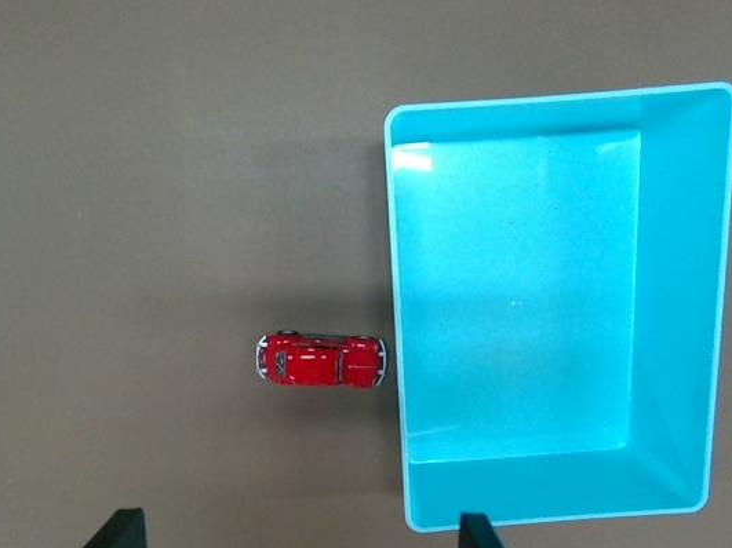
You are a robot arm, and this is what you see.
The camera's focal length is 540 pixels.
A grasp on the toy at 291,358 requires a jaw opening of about 4.5 cm.
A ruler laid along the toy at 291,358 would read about 11.6 cm.
